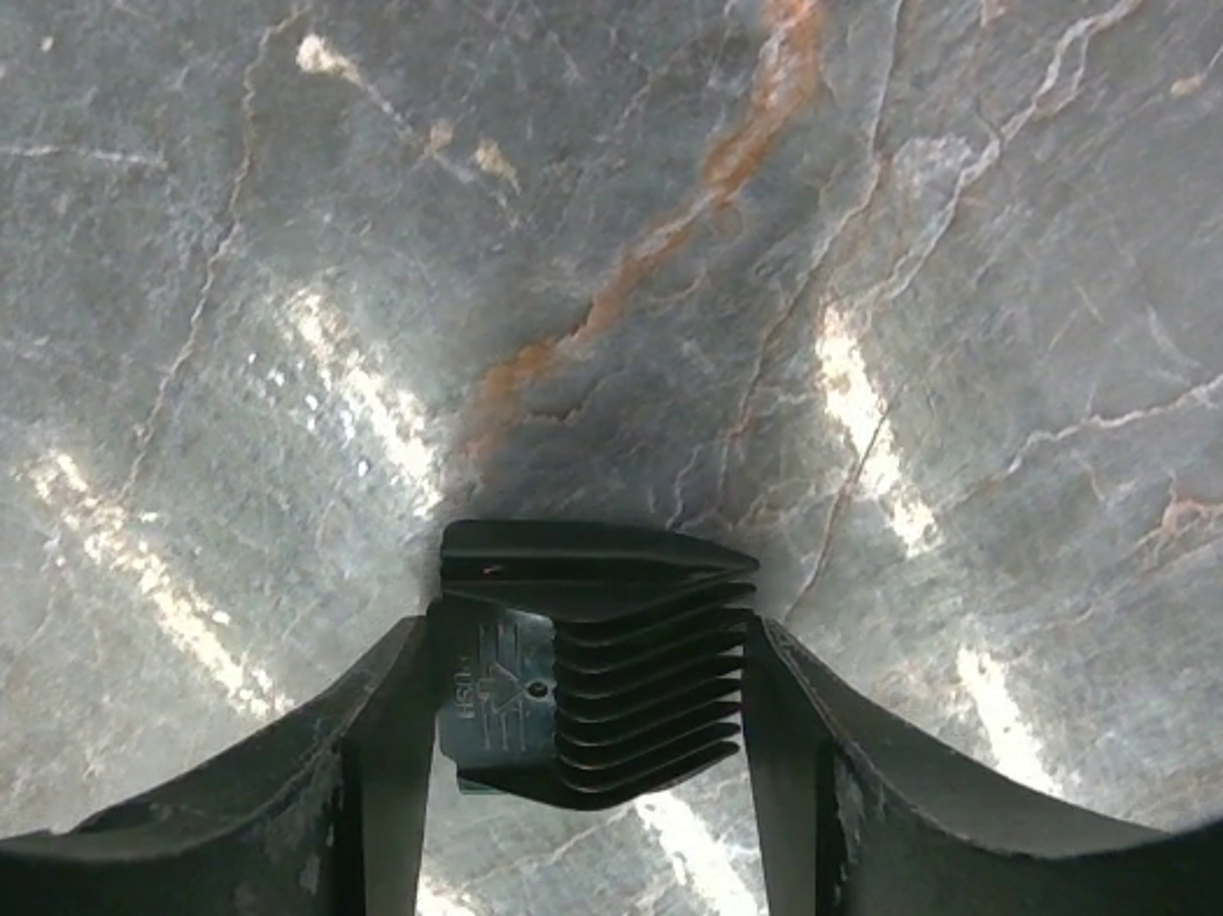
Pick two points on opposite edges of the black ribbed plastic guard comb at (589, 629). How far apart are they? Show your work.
Real size ≈ 4.7 cm
Opposite edges: (571, 808), (600, 525)
Size in the image = √((600 - 571)² + (808 - 525)²) = 284 px
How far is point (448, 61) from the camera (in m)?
0.117
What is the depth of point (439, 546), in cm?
15.0
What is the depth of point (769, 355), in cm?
13.3
